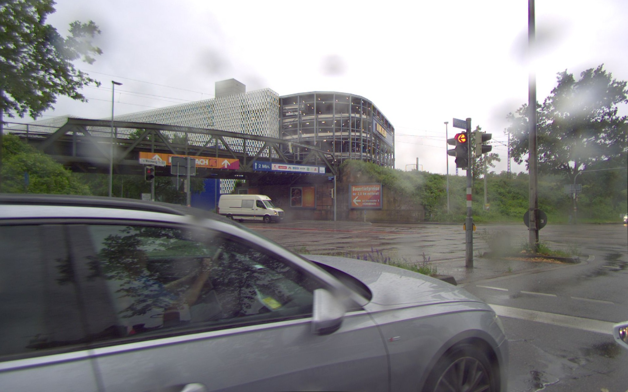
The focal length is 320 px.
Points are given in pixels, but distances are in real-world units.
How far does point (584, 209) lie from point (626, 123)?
13.7 meters

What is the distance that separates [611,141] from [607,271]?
177 feet

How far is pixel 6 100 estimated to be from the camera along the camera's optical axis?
1200 centimetres

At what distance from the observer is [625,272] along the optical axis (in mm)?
7006

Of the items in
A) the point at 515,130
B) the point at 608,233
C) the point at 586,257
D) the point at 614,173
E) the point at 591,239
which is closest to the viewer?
the point at 586,257

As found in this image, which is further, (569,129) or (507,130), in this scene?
(507,130)

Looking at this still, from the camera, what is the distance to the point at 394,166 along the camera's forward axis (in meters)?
43.5

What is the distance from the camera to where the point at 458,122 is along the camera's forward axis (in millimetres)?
7664

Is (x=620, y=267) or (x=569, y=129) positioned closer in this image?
(x=620, y=267)

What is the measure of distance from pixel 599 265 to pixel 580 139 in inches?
2196

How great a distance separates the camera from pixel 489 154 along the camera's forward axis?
42.3 m

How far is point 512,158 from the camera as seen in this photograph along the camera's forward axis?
52.8m

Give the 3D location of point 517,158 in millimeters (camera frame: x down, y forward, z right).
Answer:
(-6188, 52014, 32494)

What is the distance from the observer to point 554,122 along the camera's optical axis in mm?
48128

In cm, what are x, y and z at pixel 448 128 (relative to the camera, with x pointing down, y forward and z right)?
(-165, 789, 324)

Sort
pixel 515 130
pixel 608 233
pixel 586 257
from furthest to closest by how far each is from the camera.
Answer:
pixel 515 130 → pixel 608 233 → pixel 586 257

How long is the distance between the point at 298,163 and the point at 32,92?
2736cm

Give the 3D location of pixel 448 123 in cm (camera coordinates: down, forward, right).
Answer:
(-172, 773, 318)

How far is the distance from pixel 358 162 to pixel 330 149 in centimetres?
4108

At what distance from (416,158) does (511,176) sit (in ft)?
75.2

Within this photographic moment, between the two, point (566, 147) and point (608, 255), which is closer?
point (608, 255)

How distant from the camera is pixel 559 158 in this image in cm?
5308

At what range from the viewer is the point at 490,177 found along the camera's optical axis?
175 feet
